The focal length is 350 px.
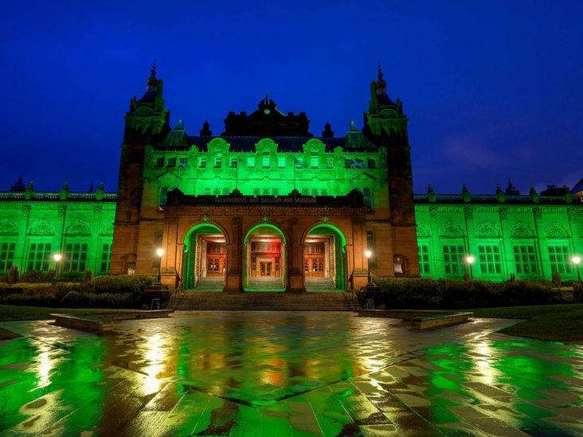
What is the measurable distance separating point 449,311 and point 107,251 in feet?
126

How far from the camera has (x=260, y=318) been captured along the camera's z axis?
1761cm

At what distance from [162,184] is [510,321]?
35.4 metres

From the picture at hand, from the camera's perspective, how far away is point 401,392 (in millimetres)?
4961

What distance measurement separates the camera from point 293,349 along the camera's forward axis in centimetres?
854

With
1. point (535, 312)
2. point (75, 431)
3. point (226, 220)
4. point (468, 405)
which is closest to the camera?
point (75, 431)

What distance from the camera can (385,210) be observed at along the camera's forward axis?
4103cm

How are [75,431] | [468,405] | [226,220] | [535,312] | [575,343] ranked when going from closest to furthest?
1. [75,431]
2. [468,405]
3. [575,343]
4. [535,312]
5. [226,220]

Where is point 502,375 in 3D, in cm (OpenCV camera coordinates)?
(345, 258, 606)

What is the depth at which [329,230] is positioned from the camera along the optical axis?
37.8 metres

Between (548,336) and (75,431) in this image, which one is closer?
(75,431)

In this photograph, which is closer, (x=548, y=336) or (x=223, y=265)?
(x=548, y=336)

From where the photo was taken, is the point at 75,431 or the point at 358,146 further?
the point at 358,146

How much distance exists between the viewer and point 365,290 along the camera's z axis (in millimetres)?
25476

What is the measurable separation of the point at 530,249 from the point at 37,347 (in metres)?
52.0

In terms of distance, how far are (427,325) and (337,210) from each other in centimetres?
2105

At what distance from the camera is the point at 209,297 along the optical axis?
27453mm

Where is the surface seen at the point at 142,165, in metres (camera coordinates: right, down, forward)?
(-17.59, -6.21, 40.52)

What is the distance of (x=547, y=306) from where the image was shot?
19138mm

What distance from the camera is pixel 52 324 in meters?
13.2

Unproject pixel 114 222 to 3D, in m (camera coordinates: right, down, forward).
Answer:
(-21.20, 0.47, 40.74)

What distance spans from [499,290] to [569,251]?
95.1 feet

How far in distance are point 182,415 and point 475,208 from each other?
49088 millimetres
